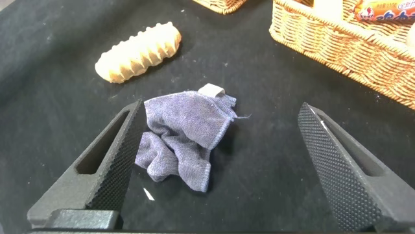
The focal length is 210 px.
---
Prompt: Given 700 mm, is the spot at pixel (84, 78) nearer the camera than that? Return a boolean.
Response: True

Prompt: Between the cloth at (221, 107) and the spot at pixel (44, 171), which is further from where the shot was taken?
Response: spot at pixel (44, 171)

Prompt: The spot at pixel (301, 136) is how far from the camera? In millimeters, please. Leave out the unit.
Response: 242

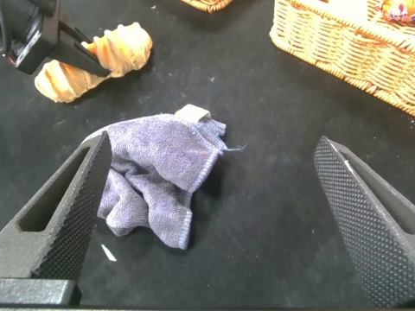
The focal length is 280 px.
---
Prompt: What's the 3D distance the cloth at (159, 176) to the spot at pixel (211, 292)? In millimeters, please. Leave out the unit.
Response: 103

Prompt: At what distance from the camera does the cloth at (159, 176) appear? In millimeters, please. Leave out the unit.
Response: 240

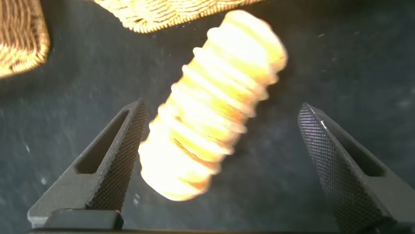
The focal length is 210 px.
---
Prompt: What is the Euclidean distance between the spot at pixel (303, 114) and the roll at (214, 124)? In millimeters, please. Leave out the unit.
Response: 55

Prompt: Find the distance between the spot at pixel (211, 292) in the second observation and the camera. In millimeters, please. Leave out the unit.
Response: 224

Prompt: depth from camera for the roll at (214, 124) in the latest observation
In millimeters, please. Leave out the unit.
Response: 140

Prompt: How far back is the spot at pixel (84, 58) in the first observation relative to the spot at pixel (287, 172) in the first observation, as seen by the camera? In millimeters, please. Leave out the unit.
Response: 173

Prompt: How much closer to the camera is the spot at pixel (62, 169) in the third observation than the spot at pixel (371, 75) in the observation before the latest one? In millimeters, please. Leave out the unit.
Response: 51

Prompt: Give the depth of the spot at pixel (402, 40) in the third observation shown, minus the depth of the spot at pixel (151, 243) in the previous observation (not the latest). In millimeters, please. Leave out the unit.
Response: -104

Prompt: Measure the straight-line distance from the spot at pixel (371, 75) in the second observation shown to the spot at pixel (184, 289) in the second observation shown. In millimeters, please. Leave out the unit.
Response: 245

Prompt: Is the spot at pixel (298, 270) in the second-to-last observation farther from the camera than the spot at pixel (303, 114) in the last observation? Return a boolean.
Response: True

